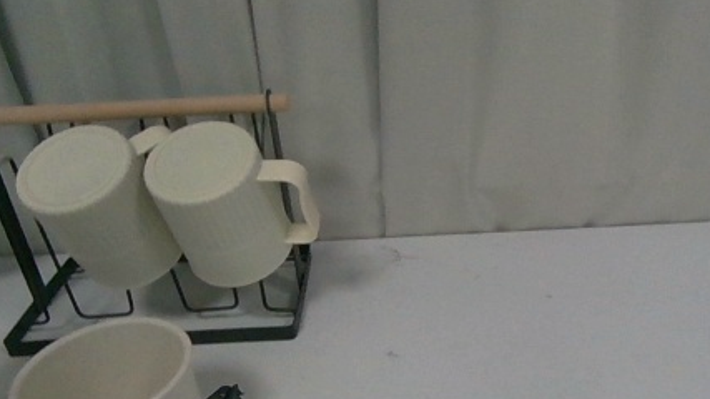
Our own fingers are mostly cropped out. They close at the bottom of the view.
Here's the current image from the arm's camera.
The lateral correction needed for the cup at [78, 182] is to the left.
The cup at [78, 182] sits 42.2cm from the camera.
